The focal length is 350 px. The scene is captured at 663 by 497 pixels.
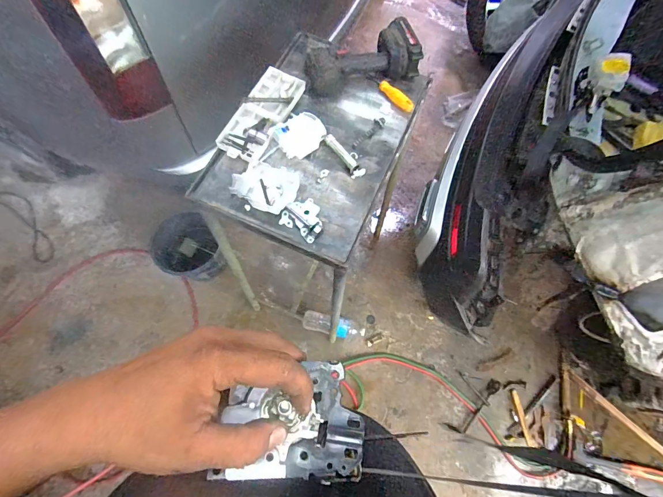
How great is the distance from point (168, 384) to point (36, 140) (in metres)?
1.696

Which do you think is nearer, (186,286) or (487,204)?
(487,204)

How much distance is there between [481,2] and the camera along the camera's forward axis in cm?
171.9

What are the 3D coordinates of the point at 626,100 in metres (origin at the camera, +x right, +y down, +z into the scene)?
(1.004, -0.505, 1.195)

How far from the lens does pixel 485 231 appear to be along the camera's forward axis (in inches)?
40.86

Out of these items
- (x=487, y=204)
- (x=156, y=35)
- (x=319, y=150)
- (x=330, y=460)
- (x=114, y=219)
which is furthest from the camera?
(x=114, y=219)

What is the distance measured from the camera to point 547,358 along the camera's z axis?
1.319 metres

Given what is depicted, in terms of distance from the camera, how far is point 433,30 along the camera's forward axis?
1839 mm

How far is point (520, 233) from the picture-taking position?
1.065 meters

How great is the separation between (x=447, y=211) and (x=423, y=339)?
20.85 inches

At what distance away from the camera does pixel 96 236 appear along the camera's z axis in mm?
1469

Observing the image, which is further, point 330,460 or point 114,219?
point 114,219

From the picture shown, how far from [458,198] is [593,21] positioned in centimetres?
71.5

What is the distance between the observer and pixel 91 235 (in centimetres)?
146.9

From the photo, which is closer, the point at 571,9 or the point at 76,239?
the point at 571,9

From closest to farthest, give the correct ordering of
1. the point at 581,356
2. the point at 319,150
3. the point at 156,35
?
the point at 319,150
the point at 156,35
the point at 581,356

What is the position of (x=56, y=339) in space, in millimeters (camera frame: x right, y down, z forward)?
(-1033, 341, 1319)

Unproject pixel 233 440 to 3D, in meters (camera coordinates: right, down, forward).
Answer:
(-0.062, 0.122, 0.223)

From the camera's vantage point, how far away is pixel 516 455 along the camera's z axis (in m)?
1.266

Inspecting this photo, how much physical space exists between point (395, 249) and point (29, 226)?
1.607 meters

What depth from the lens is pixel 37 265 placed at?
4.498 ft

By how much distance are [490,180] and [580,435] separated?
999mm

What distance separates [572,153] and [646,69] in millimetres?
661
